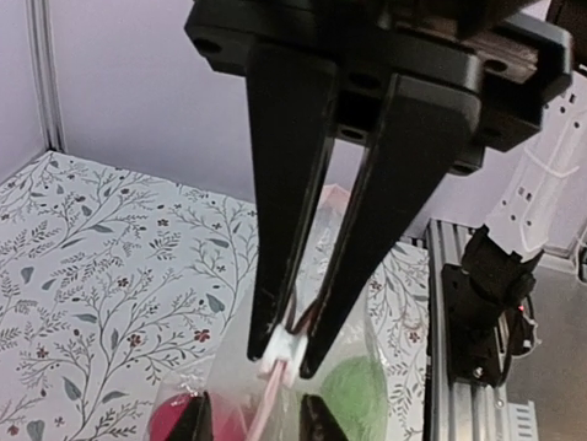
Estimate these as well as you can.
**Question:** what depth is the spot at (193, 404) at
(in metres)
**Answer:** 0.085 m

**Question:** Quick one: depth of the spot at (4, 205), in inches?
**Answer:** 21.8 in

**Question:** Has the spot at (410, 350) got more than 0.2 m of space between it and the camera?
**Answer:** yes

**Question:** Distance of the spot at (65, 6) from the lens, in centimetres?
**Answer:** 57.8 cm

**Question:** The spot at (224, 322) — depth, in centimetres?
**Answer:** 46.6 cm

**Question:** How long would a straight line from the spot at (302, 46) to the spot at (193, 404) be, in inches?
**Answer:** 3.2 in

